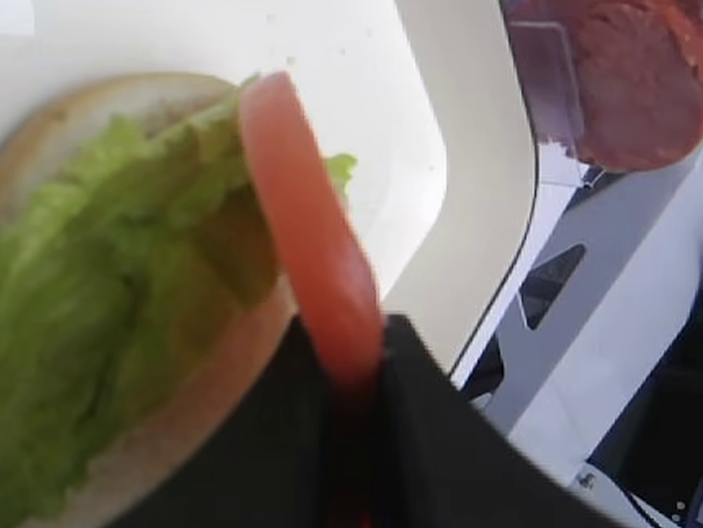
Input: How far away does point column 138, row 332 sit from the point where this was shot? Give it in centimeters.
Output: 12.0 centimetres
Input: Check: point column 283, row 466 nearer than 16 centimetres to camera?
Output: yes
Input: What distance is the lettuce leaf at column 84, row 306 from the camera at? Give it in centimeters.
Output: 11.6 centimetres
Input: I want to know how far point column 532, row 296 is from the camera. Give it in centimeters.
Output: 43.9 centimetres
